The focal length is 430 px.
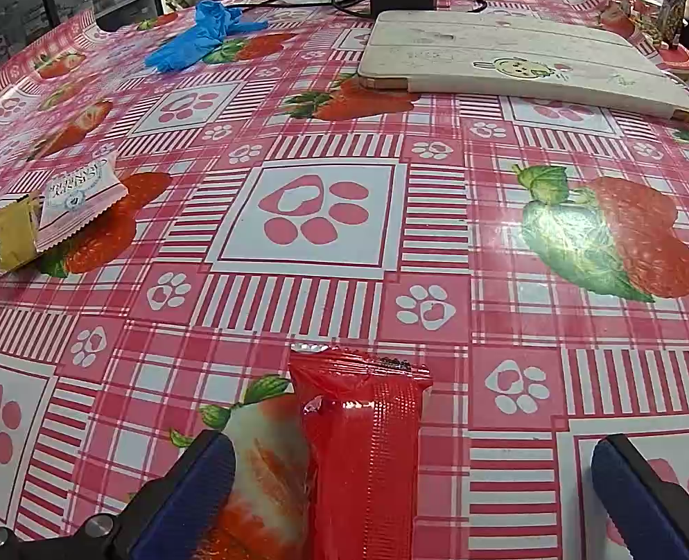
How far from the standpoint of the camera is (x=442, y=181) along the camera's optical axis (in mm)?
182

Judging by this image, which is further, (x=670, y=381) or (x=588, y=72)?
(x=588, y=72)

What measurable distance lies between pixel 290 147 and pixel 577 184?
0.470 ft

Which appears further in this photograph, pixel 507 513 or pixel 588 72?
pixel 588 72

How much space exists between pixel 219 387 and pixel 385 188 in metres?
0.107

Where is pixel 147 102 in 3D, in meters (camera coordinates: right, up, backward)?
(-0.165, 0.144, -0.302)

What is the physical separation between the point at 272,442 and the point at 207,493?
0.090ft

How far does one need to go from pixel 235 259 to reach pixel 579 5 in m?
0.542

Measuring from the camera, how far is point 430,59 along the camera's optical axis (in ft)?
0.847

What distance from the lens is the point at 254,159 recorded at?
8.40 inches

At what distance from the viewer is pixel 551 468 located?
99 mm

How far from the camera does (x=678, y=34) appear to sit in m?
0.922

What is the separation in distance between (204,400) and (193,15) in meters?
0.622

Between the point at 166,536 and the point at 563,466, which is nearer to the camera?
the point at 166,536

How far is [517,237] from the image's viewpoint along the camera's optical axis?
0.156 meters

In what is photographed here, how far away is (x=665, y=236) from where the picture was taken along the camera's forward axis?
14.8 centimetres

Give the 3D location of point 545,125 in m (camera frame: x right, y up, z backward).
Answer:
(0.111, 0.091, -0.214)

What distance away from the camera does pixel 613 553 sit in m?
0.079

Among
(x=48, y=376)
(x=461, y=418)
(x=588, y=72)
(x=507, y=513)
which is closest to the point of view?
(x=507, y=513)

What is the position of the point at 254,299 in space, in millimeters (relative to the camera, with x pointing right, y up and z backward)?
(-33, -6, -151)

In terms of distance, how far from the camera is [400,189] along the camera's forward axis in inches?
7.14

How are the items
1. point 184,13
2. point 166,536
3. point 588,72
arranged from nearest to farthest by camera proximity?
point 166,536 → point 588,72 → point 184,13

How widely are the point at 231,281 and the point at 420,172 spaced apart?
0.095 m
